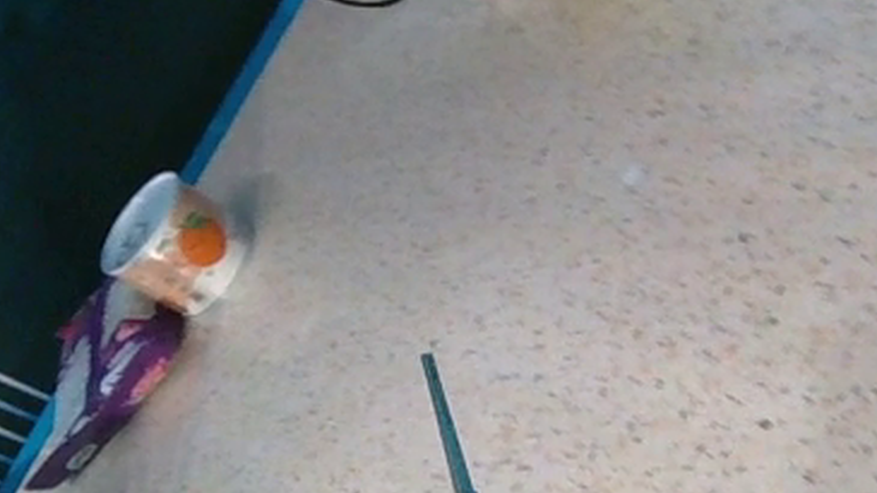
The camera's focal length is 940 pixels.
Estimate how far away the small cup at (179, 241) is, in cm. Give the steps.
Real size ≈ 7.2 cm
Edges: (144, 295), (208, 199)
Size in pixels = √((208 - 144)² + (295 - 199)²) = 115 px
Distance = focal length · real size / size in pixels = 940 · 7.2 / 115 = 58.9 cm
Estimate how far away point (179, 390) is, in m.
0.58
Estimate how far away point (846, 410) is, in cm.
27.9
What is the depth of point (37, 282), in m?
0.75
